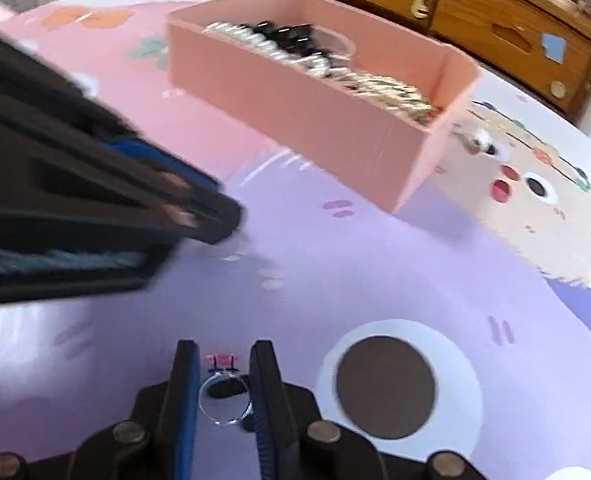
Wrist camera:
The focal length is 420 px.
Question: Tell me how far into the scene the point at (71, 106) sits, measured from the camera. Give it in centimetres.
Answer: The camera is separated from the point at (71, 106) by 10.5 centimetres.

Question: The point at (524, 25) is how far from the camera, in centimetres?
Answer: The distance between the lens and the point at (524, 25) is 62.1 centimetres.

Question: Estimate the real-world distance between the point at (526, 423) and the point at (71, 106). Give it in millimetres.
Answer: The segment joining the point at (526, 423) and the point at (71, 106) has a length of 201 millimetres.

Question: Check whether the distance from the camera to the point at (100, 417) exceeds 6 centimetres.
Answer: yes

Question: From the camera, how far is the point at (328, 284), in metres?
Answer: The point at (328, 284) has a depth from the camera of 0.165 metres.

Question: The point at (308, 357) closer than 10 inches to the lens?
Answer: yes

